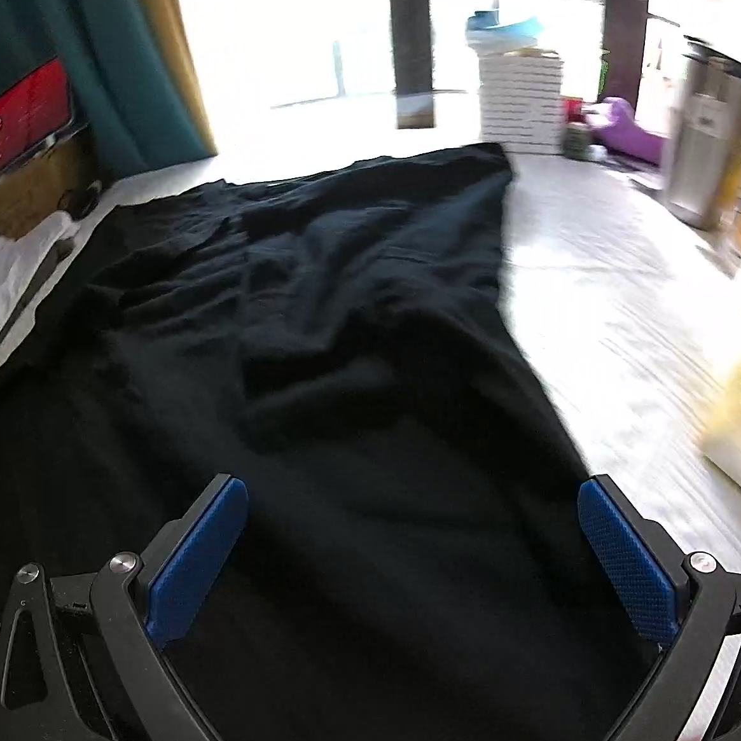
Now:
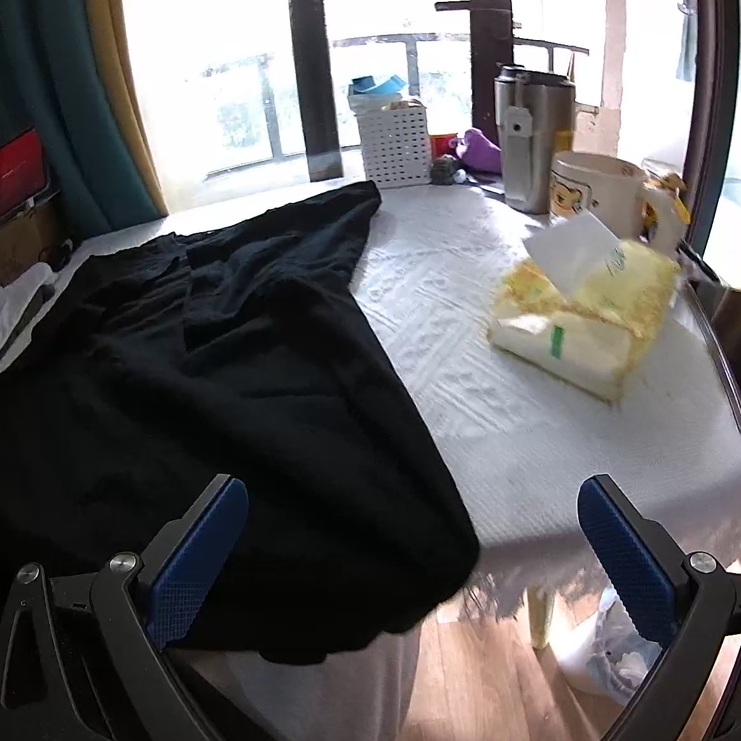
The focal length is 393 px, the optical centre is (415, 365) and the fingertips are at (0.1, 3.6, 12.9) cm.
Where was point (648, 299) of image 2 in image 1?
out of view
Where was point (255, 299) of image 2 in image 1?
[362, 327]
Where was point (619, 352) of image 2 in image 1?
out of view
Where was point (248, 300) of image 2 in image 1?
[349, 325]
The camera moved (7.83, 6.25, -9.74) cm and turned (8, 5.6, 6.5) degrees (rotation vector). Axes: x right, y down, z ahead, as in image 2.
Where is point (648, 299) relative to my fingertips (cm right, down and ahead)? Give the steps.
Same point in image 1: out of view, so can't triangulate
Estimated depth: about 19.8 cm
Right of the camera: about 13.6 cm
Down from the camera: about -3.9 cm
From the fingertips = (right, down, depth) - fingertips = (13.6, -3.9, 19.8) - (0.1, 3.6, 12.9) = (13.5, -7.5, 6.9) cm
Between the fingers? no
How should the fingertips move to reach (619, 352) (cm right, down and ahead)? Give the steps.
Same point in image 1: out of view, so can't triangulate
Estimated depth: about 18.6 cm
Right of the camera: about 10.7 cm
Down from the camera: about -0.7 cm
From the fingertips = (right, down, depth) - fingertips = (10.7, -0.7, 18.6) - (0.1, 3.6, 12.9) = (10.6, -4.3, 5.7) cm
Between the fingers? no
